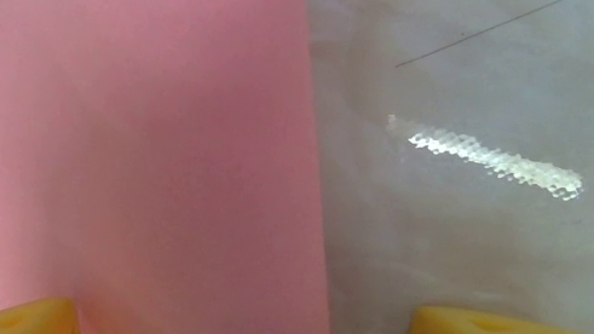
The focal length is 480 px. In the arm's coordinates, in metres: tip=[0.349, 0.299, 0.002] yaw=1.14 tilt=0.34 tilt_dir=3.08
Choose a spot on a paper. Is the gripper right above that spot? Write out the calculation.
Paper: pixel (113, 87)
Where the gripper would land: (249, 320)
Error right in the image ≈ -0.023 m
Error up in the image ≈ 0.046 m
Image right, in the arm's axes = (cos(yaw), sin(yaw)) = (cos(1.14), sin(1.14)) = (0.418, 0.909)
Image up, in the arm's axes = (-sin(yaw), cos(yaw)) = (-0.909, 0.418)
Move = error right * image right + error up * image up = -0.023 * (0.418, 0.909) + 0.046 * (-0.909, 0.418) = (-0.051, -0.002) m
Goal = tip + move = (0.349, 0.299) + (-0.051, -0.002) = (0.298, 0.297) m
Length of the move = sqrt((-0.051)^2 + (-0.002)^2) = 0.051 m
Lined up (within 0.02 m)? 0.051 >= 0.02, so no
